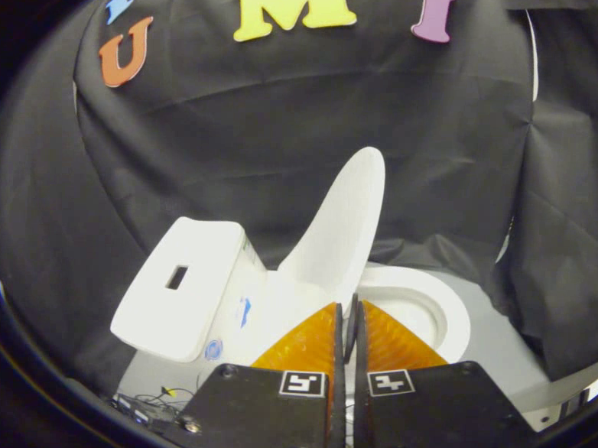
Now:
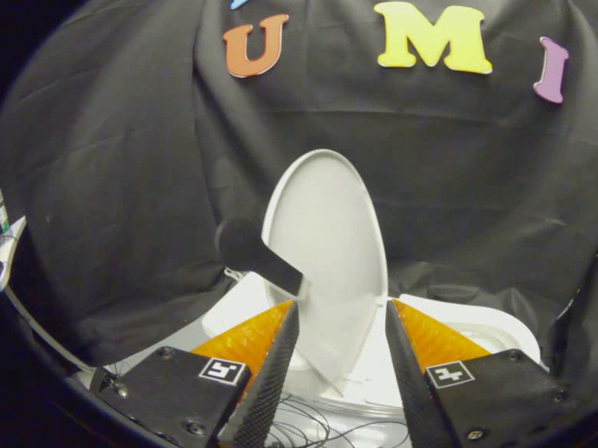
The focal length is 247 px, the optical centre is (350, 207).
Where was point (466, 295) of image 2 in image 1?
[391, 249]
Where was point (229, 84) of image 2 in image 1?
[107, 95]
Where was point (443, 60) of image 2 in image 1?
[301, 21]
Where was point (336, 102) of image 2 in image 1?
[202, 87]
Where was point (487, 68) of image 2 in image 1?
[351, 19]
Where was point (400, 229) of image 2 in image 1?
[297, 197]
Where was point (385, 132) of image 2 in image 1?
[253, 105]
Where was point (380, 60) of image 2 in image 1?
[236, 36]
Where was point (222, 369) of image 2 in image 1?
on the gripper
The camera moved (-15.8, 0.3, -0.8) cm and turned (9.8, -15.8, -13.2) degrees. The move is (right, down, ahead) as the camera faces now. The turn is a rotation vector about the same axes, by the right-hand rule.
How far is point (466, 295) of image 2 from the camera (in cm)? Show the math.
Match in image 1: (391, 249)
Lens distortion: too large to triangulate
Depth ≈ 107.0 cm
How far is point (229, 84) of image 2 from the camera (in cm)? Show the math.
Match in image 1: (107, 95)
Lens distortion: too large to triangulate
Depth ≈ 87.2 cm
